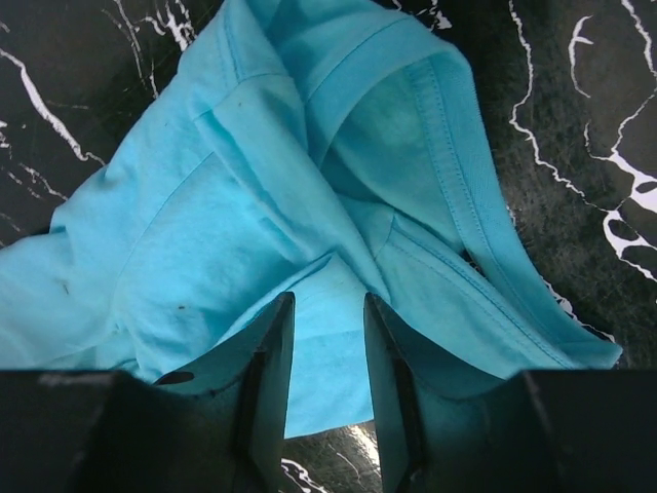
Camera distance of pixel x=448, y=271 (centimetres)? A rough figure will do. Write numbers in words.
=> Eighteen centimetres
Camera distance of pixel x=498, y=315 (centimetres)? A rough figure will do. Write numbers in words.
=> Eighteen centimetres
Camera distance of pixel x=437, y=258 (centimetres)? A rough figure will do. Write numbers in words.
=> Eighteen centimetres
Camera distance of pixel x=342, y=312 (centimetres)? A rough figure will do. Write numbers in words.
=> Twenty centimetres
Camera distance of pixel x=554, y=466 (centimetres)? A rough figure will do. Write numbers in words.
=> Three centimetres
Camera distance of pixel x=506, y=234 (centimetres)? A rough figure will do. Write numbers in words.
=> Eighteen centimetres
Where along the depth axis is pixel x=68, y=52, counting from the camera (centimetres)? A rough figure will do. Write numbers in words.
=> Nineteen centimetres
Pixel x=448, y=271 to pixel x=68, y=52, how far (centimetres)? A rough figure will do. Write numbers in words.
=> Twenty centimetres
